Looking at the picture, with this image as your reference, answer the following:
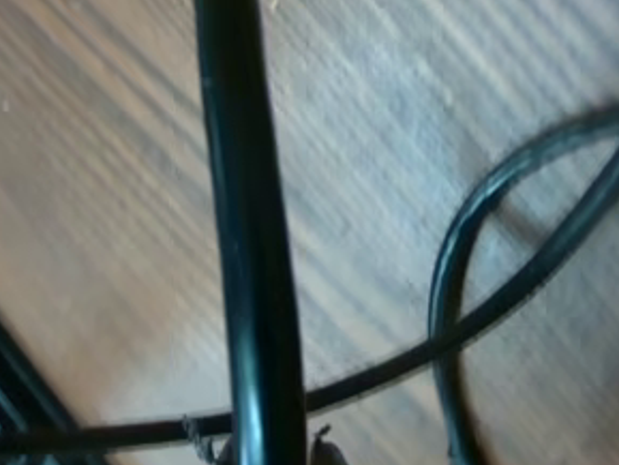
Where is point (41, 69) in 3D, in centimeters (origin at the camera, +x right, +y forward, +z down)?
(-8.3, 21.2, -5.0)

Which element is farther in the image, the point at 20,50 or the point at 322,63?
the point at 20,50

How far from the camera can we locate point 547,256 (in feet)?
0.425

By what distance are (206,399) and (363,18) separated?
0.500 ft

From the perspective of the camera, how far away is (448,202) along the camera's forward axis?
0.465ft

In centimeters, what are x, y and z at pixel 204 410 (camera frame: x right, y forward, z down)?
(-3.7, 24.5, 6.2)

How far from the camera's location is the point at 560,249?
128mm

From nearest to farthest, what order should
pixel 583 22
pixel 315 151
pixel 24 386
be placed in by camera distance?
pixel 583 22 < pixel 315 151 < pixel 24 386

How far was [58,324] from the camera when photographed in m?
0.291

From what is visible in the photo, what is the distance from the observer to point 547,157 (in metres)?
0.123

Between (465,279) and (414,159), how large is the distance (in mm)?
28

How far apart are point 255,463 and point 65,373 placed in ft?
0.889

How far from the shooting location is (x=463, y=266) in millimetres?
146

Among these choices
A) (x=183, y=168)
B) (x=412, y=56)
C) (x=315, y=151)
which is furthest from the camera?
(x=183, y=168)

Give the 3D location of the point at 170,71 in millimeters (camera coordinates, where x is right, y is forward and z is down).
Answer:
(-36, 176, -41)

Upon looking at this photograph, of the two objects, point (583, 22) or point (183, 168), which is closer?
point (583, 22)

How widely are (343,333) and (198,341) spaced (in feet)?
0.218

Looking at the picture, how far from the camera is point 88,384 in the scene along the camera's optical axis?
30.0cm

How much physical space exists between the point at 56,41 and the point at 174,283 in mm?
81

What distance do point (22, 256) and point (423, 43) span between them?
0.697 feet

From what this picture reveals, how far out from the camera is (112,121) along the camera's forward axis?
20.1 centimetres

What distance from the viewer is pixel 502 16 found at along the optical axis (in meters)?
0.118

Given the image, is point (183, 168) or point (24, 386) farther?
point (24, 386)
